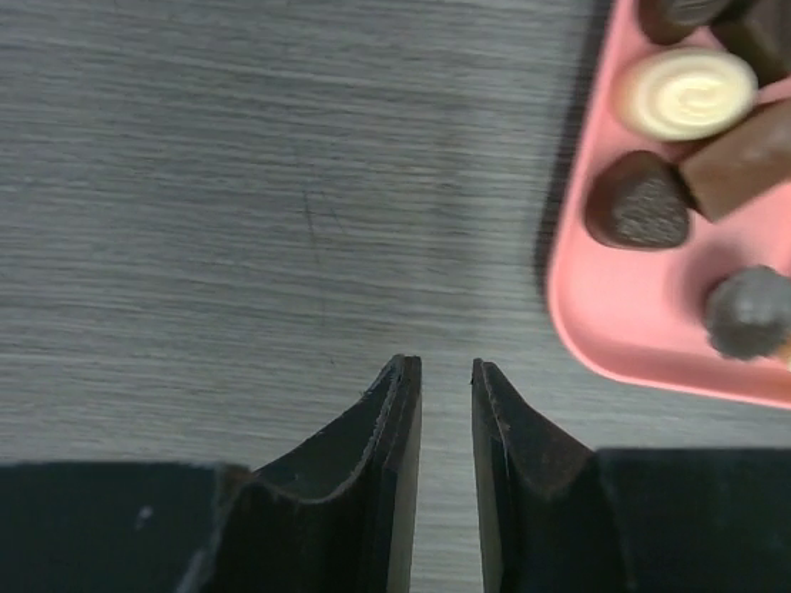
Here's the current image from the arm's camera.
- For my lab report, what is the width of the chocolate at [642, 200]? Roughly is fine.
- 0.03 m
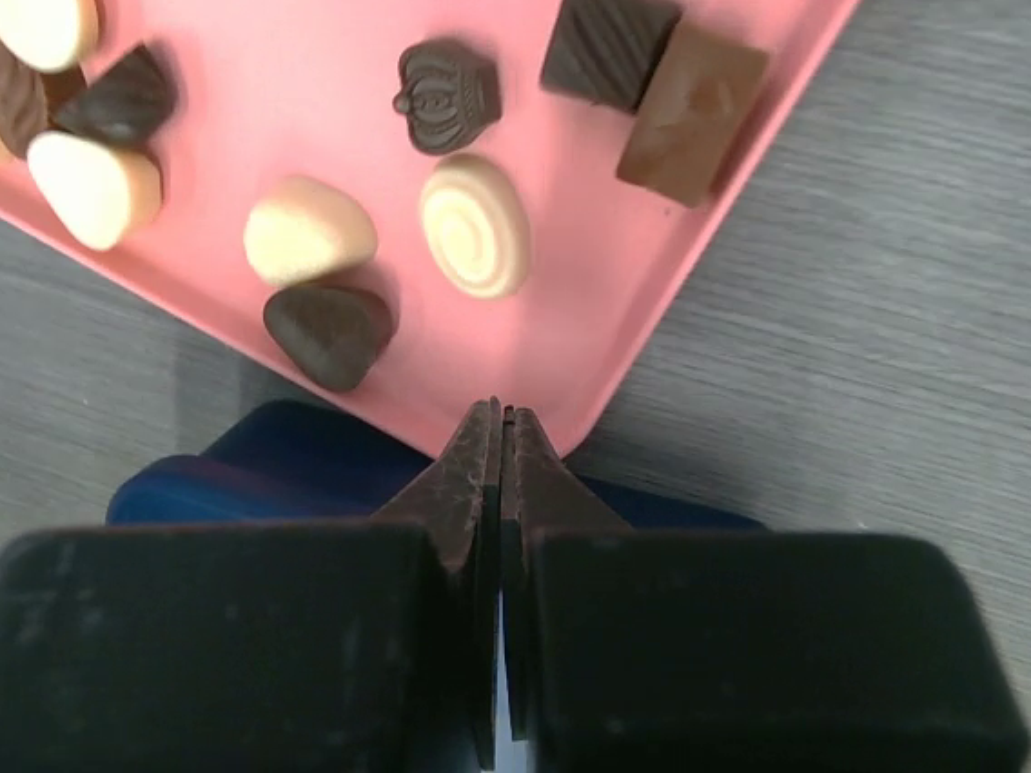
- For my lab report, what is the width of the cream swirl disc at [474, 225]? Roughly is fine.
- 0.03 m
